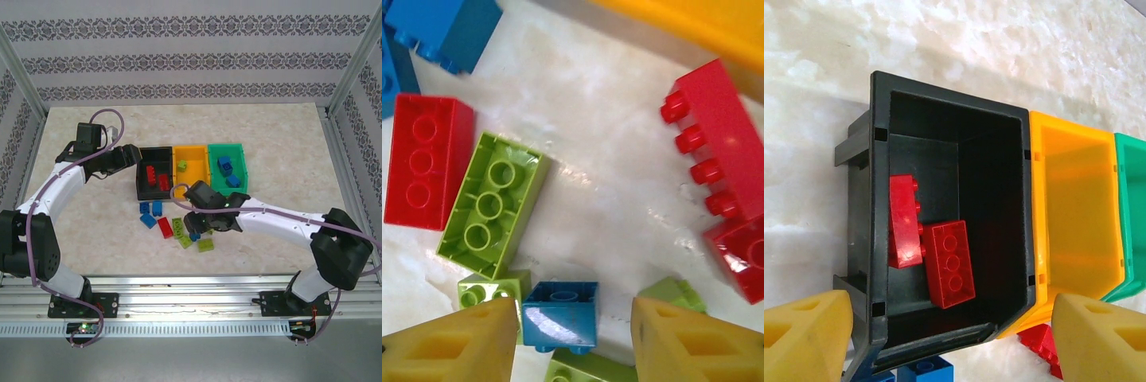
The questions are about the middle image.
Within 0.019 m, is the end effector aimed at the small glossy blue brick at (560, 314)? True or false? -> False.
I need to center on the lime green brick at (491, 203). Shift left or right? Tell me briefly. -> The lime green brick at (491, 203)? left.
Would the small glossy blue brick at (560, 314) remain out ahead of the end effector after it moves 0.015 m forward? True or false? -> True.
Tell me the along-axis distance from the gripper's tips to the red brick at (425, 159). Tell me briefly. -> About 0.078 m along the axis.
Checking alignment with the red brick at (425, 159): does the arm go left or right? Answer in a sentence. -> I'd say left.
